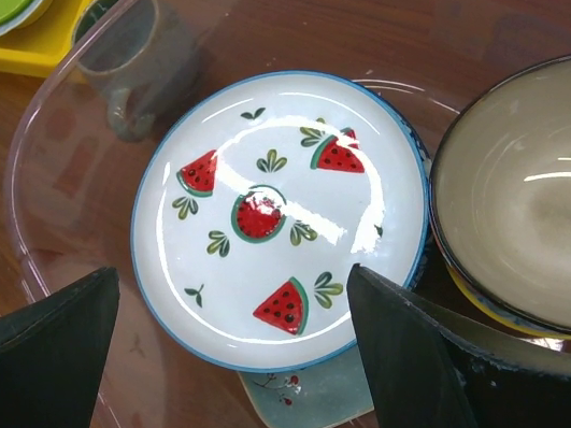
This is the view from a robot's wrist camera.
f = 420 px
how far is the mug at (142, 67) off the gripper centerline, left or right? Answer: 65 mm left
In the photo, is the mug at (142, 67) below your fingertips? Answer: no
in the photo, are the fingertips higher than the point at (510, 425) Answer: yes
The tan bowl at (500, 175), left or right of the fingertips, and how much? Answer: 144 mm right
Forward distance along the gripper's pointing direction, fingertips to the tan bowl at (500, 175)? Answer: 83 mm
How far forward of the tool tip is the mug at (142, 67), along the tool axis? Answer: 196 mm
